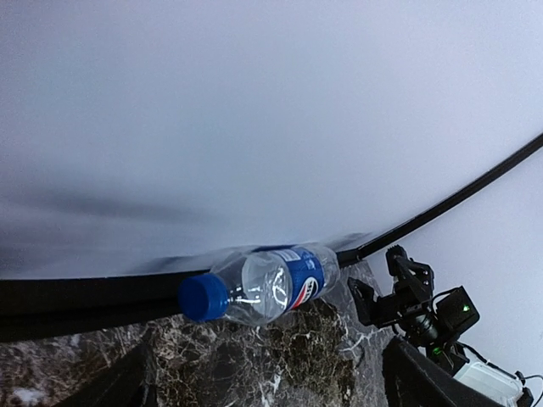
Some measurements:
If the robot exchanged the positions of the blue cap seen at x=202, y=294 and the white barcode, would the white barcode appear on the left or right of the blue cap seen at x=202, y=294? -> Left.
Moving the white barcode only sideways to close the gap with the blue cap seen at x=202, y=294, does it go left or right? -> Left.
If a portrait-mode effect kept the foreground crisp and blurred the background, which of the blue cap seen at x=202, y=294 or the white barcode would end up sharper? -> The blue cap.
